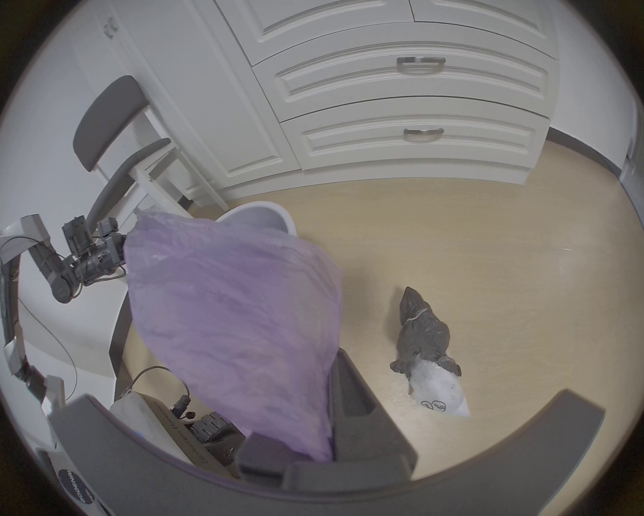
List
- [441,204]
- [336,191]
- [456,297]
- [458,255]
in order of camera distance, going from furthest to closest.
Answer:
[336,191] > [441,204] > [458,255] > [456,297]

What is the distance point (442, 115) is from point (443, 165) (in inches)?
6.47

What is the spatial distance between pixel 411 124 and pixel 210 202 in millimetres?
1017

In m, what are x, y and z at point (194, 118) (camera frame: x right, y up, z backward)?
(-0.451, 0.494, -0.416)

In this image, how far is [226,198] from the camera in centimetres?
81.7

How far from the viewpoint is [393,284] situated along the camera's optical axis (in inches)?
14.58

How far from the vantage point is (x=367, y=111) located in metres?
0.358

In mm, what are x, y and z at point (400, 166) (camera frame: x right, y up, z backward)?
(251, 293, -484)

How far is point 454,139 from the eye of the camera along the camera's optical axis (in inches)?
13.53

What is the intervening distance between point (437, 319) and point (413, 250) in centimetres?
20.2

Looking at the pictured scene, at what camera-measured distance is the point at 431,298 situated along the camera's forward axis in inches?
12.85

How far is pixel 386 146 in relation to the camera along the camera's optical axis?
0.430 meters

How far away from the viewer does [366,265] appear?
1.361ft

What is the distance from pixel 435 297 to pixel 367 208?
1.029 ft

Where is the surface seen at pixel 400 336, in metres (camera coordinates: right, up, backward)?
(0.112, -0.110, -0.222)

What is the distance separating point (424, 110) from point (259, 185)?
661 mm

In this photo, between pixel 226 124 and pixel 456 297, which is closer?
pixel 456 297

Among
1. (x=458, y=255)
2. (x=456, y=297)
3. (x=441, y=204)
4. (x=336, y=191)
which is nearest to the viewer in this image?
(x=456, y=297)

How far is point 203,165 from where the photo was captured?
617 millimetres

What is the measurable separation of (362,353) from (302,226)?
1.317 feet

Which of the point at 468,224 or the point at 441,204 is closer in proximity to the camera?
the point at 468,224

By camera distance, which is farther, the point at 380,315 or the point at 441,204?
the point at 441,204

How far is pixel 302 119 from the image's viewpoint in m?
0.411
